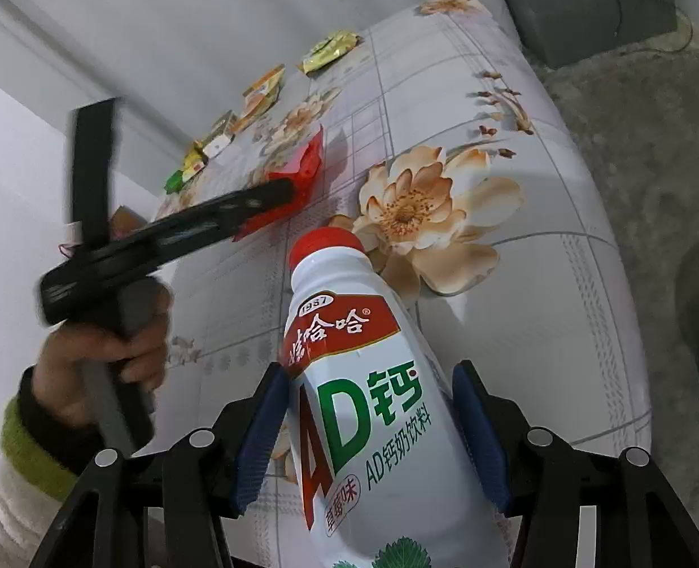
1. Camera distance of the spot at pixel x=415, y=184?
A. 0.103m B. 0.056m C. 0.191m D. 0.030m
C
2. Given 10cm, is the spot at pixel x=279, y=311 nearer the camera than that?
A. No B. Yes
A
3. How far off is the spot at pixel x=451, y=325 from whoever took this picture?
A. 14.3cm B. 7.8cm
A
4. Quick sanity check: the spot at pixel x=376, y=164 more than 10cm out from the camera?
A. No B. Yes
B
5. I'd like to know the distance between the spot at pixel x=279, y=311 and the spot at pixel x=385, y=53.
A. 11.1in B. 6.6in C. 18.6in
A
